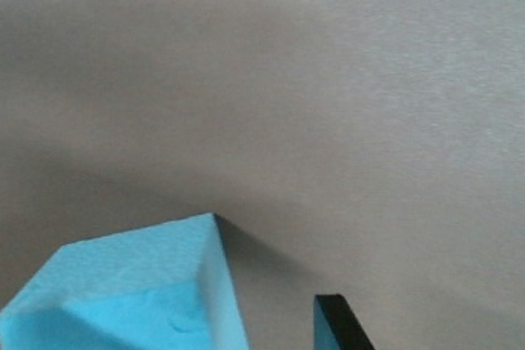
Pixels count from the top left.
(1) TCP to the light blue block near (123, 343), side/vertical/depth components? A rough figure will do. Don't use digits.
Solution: four millimetres left, four millimetres down, thirteen millimetres back
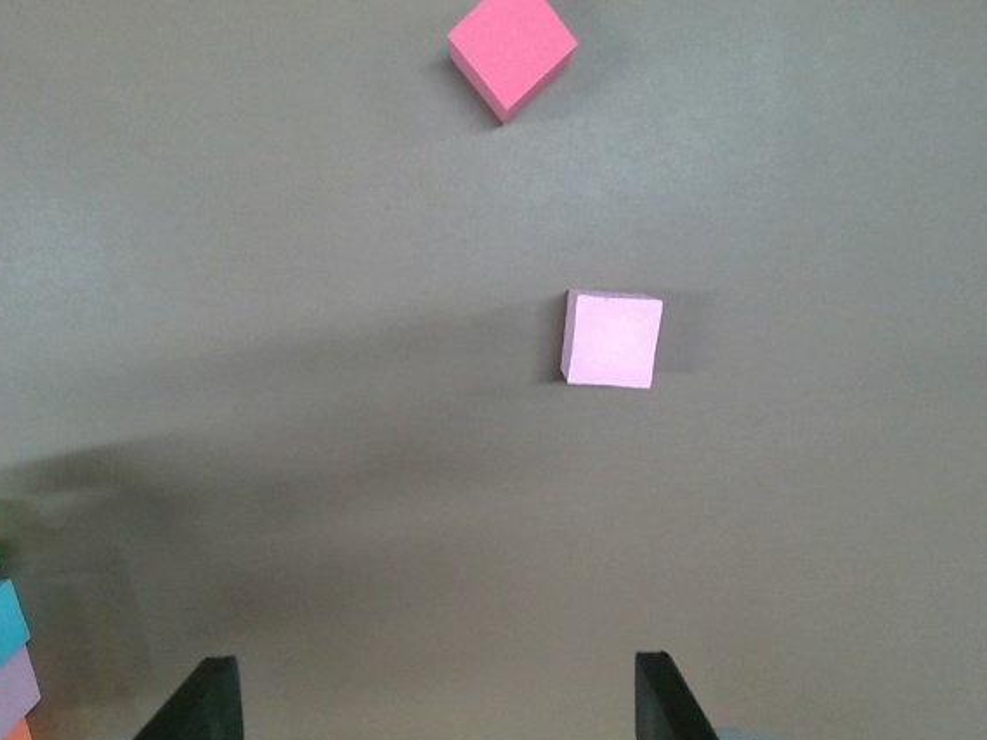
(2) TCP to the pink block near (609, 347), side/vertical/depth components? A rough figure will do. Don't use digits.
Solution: one hundred millimetres right, seventy-three millimetres up, three hundred twelve millimetres forward
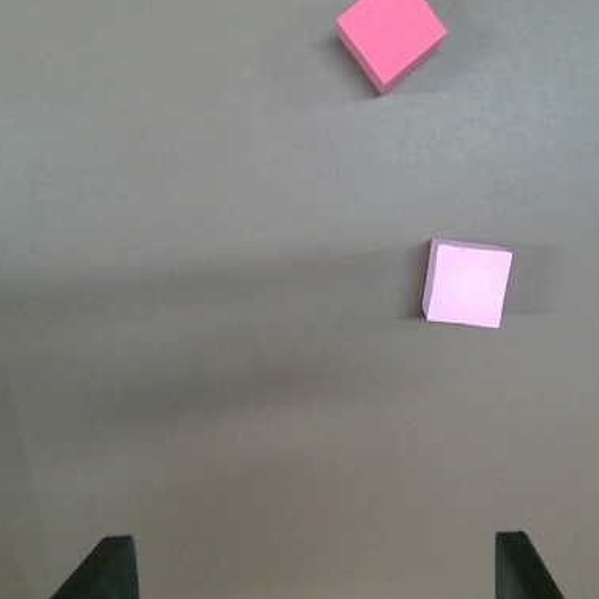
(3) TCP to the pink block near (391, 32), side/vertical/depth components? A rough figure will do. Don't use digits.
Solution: thirty-eight millimetres right, two hundred thirty-seven millimetres up, three hundred fourteen millimetres forward
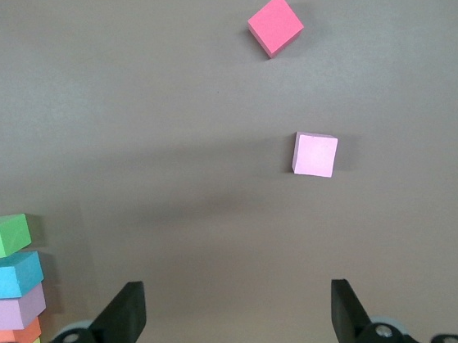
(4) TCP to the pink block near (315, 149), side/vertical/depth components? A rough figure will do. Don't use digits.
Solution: one hundred millimetres right, fifty-two millimetres up, three hundred thirty-six millimetres forward
